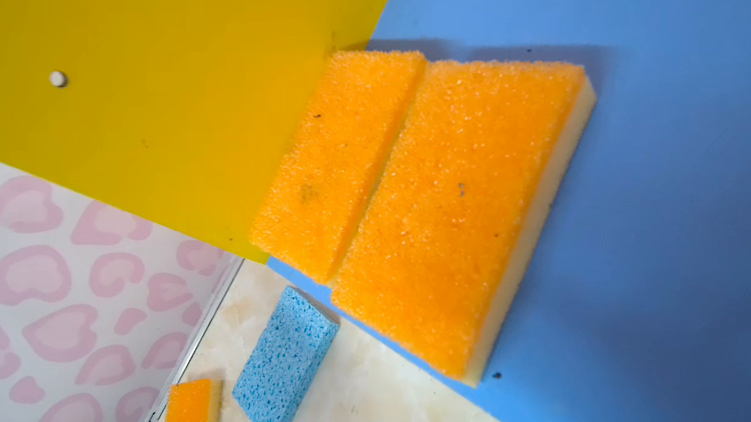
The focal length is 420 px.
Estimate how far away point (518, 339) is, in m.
0.153
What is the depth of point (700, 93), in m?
0.142
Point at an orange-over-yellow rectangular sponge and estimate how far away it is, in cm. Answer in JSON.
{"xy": [328, 172], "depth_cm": 21.4}
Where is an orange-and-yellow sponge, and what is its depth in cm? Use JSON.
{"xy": [193, 403], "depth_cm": 44.5}
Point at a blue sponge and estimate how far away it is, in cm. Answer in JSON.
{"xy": [296, 339], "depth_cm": 39.5}
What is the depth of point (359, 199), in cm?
19.7
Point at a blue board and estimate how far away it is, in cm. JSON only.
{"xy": [723, 359], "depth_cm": 11.7}
